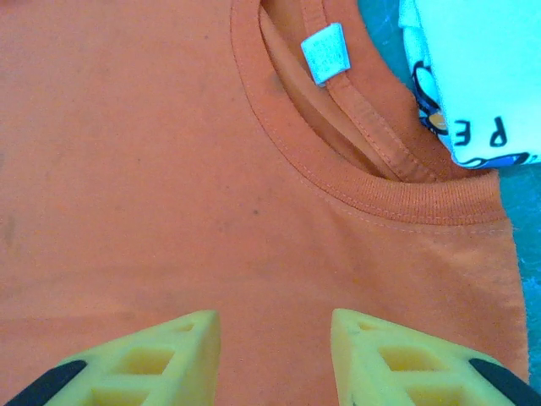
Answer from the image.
Query: From the gripper's fingertips, what is the position of the label, in inches? Axes: x right, y down, z forward.
Result: (1.0, -4.3, 2.8)
Query: Starting at the gripper's fingertips, how far do you go along each camera axis (x right, y down, z forward) to get to the collar? Answer in inches as x, y, z.
Result: (1.8, -1.4, 2.6)
